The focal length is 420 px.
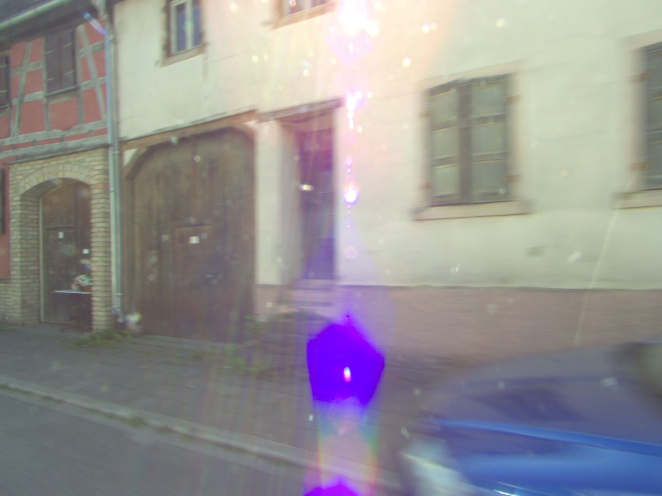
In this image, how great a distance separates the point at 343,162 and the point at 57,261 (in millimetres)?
7009

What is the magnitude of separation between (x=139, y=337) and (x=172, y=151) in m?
3.22

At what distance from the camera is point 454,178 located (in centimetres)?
483

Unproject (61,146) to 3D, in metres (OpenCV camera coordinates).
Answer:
(-5.46, -1.98, 8.75)

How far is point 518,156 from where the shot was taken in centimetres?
465

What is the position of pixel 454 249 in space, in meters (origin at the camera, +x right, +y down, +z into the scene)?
(1.48, 0.02, 5.00)

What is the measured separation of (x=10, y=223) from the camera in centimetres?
947

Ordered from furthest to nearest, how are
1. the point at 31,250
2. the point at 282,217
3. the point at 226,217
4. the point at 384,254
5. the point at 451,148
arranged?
the point at 31,250 → the point at 226,217 → the point at 282,217 → the point at 384,254 → the point at 451,148

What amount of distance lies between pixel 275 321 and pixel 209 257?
206cm

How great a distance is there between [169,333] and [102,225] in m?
2.28

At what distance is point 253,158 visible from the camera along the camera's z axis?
22.1ft

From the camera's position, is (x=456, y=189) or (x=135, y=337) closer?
(x=456, y=189)

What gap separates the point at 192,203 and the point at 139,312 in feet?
7.51

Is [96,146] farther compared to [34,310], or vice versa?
[34,310]

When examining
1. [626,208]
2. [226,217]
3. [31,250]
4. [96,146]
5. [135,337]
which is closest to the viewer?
[626,208]

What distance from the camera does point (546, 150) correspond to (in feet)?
14.9

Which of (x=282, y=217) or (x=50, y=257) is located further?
(x=50, y=257)

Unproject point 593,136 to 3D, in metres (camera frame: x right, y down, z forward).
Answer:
(2.73, -1.11, 4.30)

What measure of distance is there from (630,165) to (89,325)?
29.1 feet

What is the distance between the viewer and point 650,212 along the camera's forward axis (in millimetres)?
4110

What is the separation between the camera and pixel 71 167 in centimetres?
825

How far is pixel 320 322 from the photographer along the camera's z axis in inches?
223

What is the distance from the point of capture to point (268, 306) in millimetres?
6158
